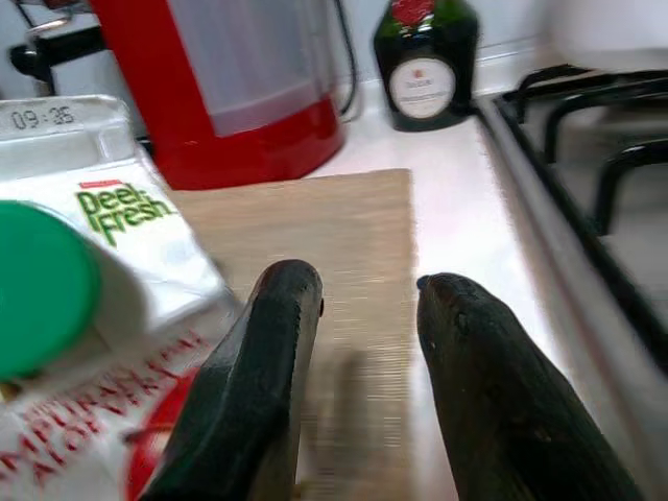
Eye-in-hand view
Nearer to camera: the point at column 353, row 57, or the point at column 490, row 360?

point at column 490, row 360

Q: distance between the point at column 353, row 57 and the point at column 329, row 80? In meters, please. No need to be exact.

0.09

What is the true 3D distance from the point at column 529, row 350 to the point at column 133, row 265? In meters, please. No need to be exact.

0.08

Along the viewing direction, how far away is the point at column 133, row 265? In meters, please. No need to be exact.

0.09

